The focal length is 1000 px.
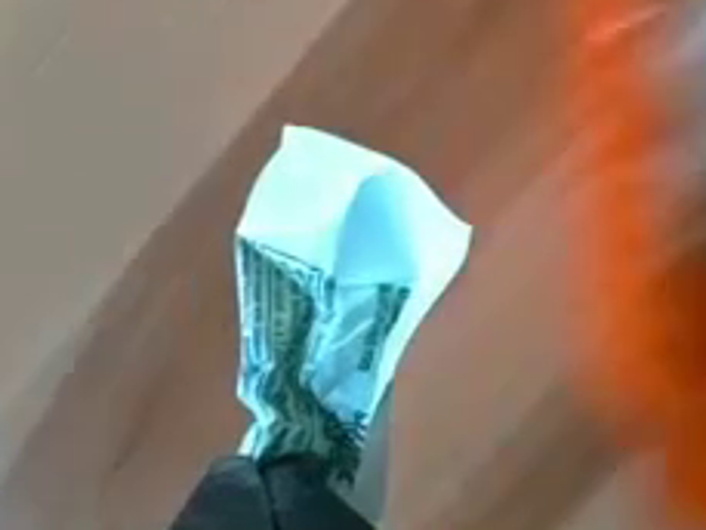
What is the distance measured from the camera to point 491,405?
173 mm

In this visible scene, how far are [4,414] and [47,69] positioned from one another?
5.9cm

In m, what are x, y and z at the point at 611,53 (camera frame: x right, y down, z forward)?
(0.040, -0.034, 0.174)

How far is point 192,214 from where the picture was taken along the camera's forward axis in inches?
6.60

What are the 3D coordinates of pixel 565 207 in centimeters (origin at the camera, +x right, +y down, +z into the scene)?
(3.4, -0.9, 17.4)

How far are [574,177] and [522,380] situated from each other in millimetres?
35

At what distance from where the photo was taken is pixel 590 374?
0.575 feet

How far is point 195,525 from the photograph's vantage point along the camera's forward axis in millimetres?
86

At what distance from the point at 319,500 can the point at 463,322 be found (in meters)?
0.08

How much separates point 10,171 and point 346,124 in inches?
2.24

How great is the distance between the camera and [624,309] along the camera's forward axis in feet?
0.57

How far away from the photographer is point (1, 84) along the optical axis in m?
0.16

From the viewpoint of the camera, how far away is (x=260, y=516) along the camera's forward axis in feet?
0.29

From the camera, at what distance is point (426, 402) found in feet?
0.56

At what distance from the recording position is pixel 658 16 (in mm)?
173

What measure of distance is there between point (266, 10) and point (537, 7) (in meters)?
0.04

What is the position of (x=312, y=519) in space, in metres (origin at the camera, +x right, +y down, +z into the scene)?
(-0.004, 0.023, 0.089)

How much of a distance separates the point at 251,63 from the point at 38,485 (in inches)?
3.17
